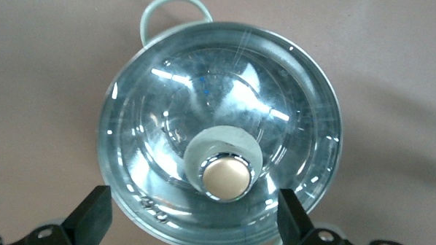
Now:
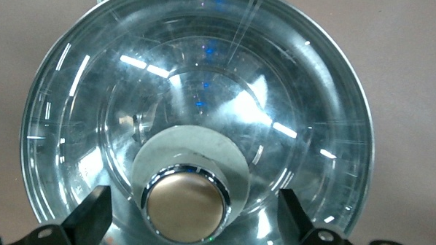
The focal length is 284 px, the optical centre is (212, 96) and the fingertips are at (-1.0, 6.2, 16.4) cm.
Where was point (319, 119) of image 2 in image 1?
[305, 105]
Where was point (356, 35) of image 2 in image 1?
[331, 35]
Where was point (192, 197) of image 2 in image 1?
[230, 172]
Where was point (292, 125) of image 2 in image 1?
[284, 111]
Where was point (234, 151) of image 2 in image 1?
[251, 139]
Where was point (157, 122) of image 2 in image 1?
[181, 117]
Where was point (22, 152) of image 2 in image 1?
[99, 158]
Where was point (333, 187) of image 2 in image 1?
[317, 155]
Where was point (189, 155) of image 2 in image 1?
[223, 145]
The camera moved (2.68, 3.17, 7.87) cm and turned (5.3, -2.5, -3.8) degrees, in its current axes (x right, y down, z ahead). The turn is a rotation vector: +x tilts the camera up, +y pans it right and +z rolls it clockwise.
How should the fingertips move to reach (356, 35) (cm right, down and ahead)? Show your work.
Same point in image 1: (331, 35)
Lens distortion: small
Without the rotation = (331, 35) rotated by (-5.3, 2.5, 3.8) degrees = (347, 70)
Disparity in y = 70 − 35 = 35 px
Pixels from centre = 70 − 96 = -26 px
Depth = (focal length × move down − pixels from centre × move ahead) ÷ disparity = (284 × 3.17 − (-26) × 7.87) ÷ 35 = (900.28 − (-204.62)) ÷ 35 = 1104.9 ÷ 35 = 31.6 cm
Right of the camera = (x − centre x) × depth ÷ focal length = (356 − 212) × 31.6 ÷ 284 = 16.0 cm
Down from the camera = (y − centre y) × depth ÷ focal length = (35 − 96) × 31.6 ÷ 284 = -6.8 cm
Offset = (right, down, depth) − fingertips = (16.0, -6.8, 31.6) − (-1.0, 6.2, 16.4) = (17.0, -13.0, 15.2) cm
If I closed now, would that point be between the fingertips? no
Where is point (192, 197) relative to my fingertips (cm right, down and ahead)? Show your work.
Same point in image 1: (230, 172)
Lens distortion: small
Without the rotation = (230, 172) rotated by (-5.3, 2.5, 3.8) degrees = (237, 203)
Disparity in x = 237 − 192 = 45 px
Pixels from centre = 237 − 212 = 25 px
Depth = (focal length × move right − pixels from centre × move ahead) ÷ disparity = (284 × 2.68 − 25 × 7.87) ÷ 45 = (761.12 − 196.75) ÷ 45 = 564.37 ÷ 45 = 12.5 cm
Right of the camera = (x − centre x) × depth ÷ focal length = (192 − 212) × 12.5 ÷ 284 = -0.9 cm
Down from the camera = (y − centre y) × depth ÷ focal length = (197 − 96) × 12.5 ÷ 284 = 4.4 cm
Offset = (right, down, depth) − fingertips = (-0.9, 4.4, 12.5) − (-1.0, 6.2, 16.4) = (0.1, -1.8, -3.9) cm
If I closed now, would that point be between the fingertips? no
